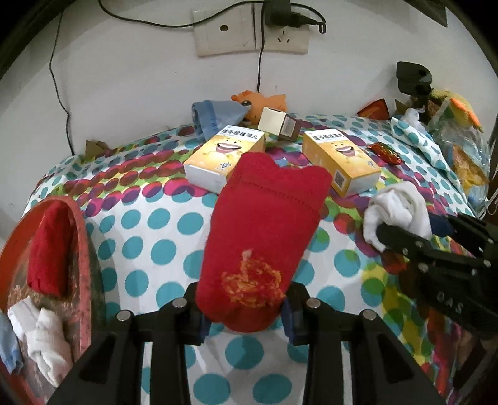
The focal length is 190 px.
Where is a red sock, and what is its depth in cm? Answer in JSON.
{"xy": [265, 218], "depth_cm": 8.3}
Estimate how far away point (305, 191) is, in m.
0.088
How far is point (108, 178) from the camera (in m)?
0.222
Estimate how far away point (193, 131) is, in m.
0.272
